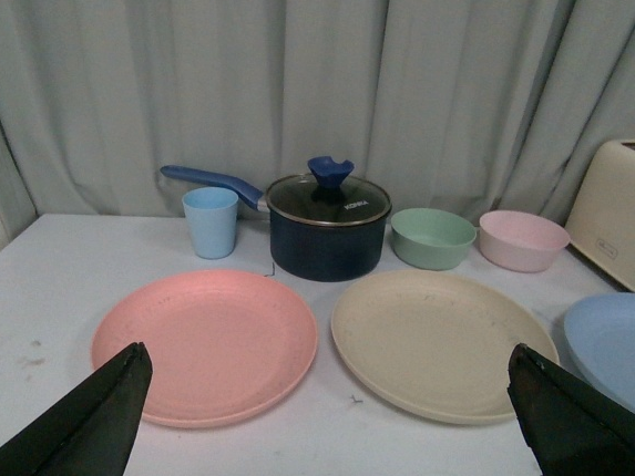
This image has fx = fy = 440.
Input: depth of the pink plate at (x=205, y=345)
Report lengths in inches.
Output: 18.6
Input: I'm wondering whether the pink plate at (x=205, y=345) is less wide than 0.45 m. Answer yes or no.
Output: yes
